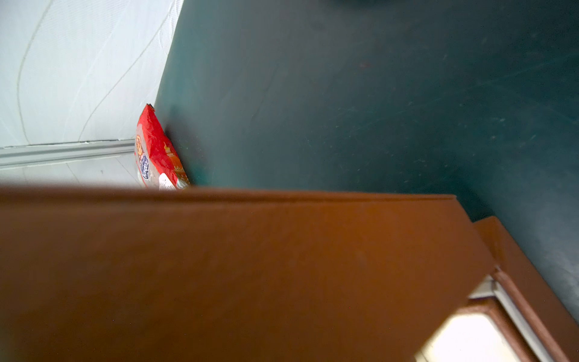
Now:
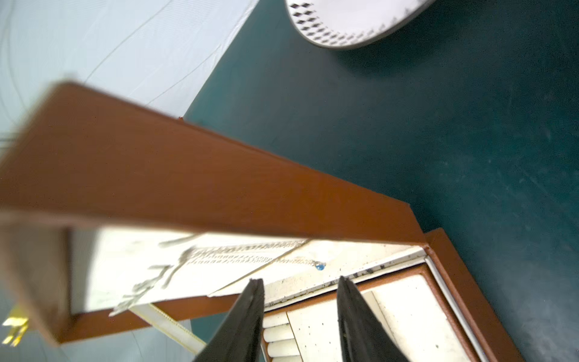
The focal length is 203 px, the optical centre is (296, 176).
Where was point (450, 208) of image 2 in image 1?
[508, 188]
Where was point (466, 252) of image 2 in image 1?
[535, 249]
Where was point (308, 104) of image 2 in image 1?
[289, 61]
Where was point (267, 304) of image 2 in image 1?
hidden
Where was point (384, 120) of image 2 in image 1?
[397, 67]
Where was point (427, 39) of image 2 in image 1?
out of view
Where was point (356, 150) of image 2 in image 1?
[360, 115]
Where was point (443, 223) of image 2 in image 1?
[496, 209]
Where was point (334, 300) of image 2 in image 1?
hidden
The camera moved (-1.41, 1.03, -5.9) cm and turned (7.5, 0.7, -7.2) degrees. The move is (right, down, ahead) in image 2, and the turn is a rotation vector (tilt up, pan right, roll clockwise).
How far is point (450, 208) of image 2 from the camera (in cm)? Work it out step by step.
In image 1: (508, 188)
Lens distortion: small
Without the rotation = (508, 188) rotated by (-7.5, -0.7, 7.2) degrees = (503, 242)
Parallax in x = 503 - 450 = 53 px
Pixels from centre = 503 - 296 = 207 px
Depth = (focal length · move right - pixels from centre · move ahead) / parallax = (203 · (-1.41) - 207 · (-5.9)) / 53 = (-286.23 - (-1221.3)) / 53 = 935.07 / 53 = 17.6 cm
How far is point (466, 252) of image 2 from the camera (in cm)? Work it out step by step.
In image 1: (535, 249)
Lens distortion: small
Without the rotation = (535, 249) rotated by (-7.5, -0.7, 7.2) degrees = (532, 311)
Parallax in x = 532 - 466 = 66 px
Pixels from centre = 532 - 296 = 236 px
Depth = (focal length · move right - pixels from centre · move ahead) / parallax = (203 · (-1.41) - 236 · (-5.9)) / 66 = (-286.23 - (-1392.4)) / 66 = 1106.17 / 66 = 16.8 cm
